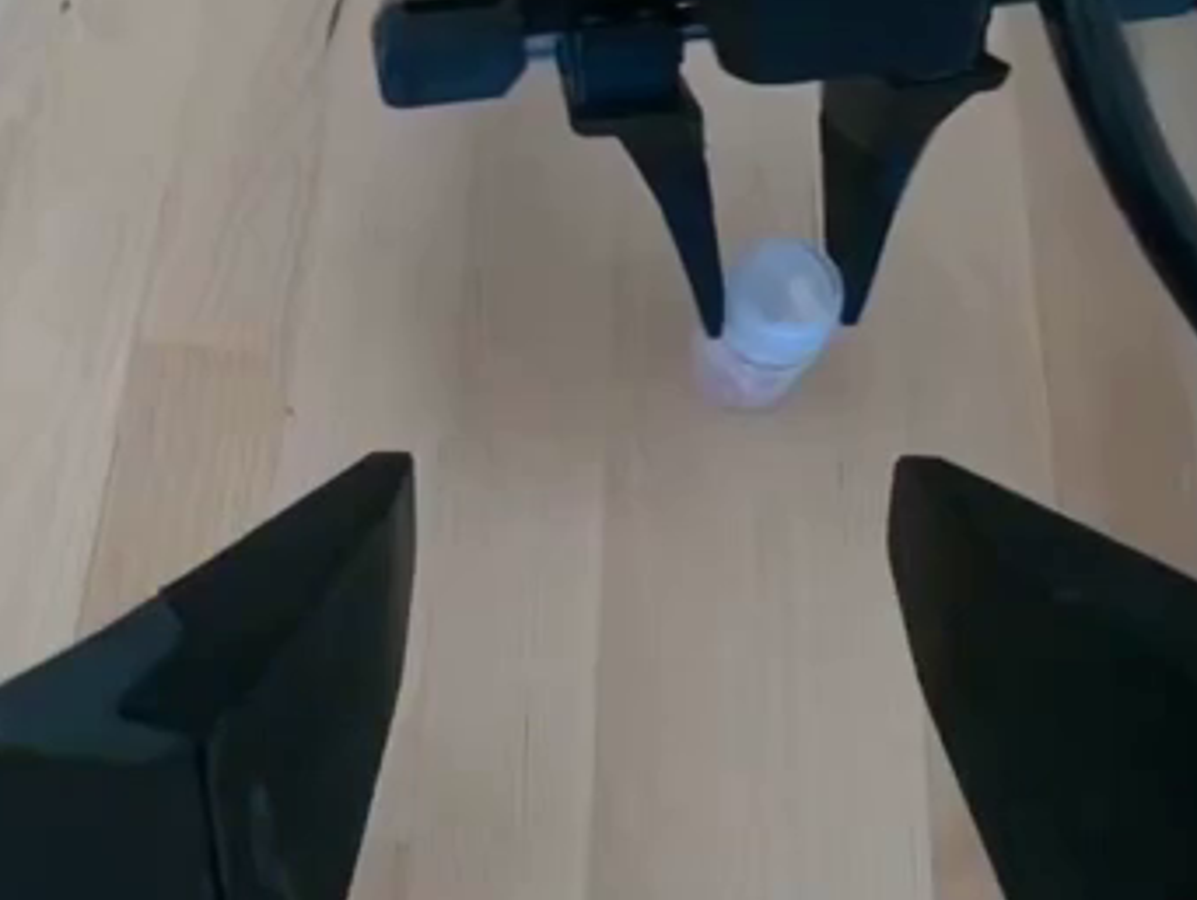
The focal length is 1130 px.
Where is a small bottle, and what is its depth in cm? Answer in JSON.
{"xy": [785, 288], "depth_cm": 29.5}
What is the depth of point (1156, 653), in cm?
6.9
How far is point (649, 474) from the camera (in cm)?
33.4
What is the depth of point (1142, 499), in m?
0.35
